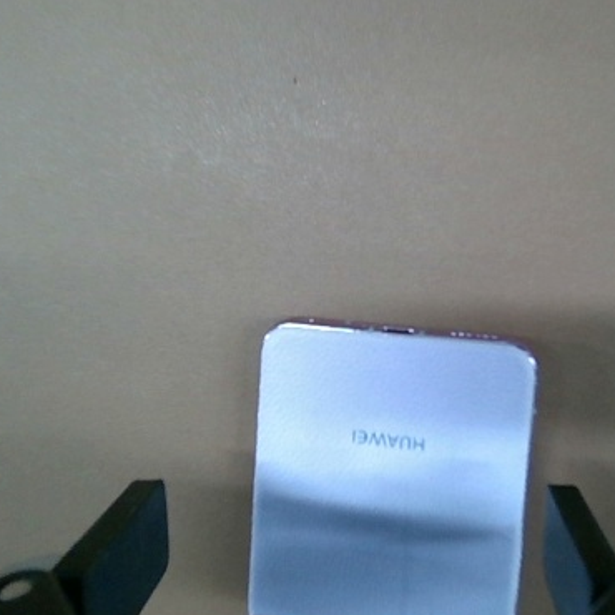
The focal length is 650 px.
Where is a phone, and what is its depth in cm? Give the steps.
Pixel: (394, 429)
Endpoints: (254, 471), (524, 496)
Span in the image = sqrt((524 - 254)^2 + (496 - 471)^2) = 271 px
Physical span ≈ 7.4 cm
Depth = focal length * physical span / span in the image = 650 * 7.4 / 271 = 17.7 cm
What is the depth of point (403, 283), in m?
0.188
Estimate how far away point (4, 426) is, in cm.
19.9
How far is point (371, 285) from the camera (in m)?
0.189
